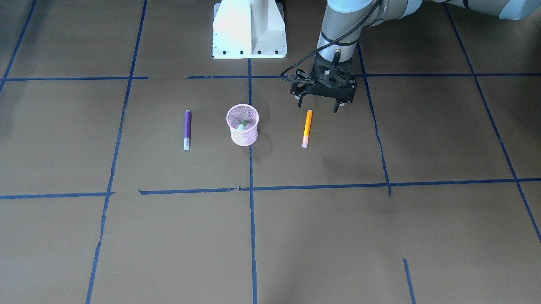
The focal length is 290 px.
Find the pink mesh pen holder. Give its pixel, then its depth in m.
(243, 119), 0.901 m
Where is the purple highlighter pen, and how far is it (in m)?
(187, 124), 0.901 m
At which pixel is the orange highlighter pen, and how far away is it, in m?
(309, 120), 0.927 m
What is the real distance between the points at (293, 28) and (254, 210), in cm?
70.3
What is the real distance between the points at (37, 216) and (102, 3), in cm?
81.3
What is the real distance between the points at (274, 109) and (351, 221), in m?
0.417
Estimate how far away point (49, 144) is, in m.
0.862
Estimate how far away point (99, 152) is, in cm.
85.8
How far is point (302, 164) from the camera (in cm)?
87.5
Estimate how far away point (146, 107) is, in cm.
92.9
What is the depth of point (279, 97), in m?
0.968
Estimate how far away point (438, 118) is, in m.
0.965
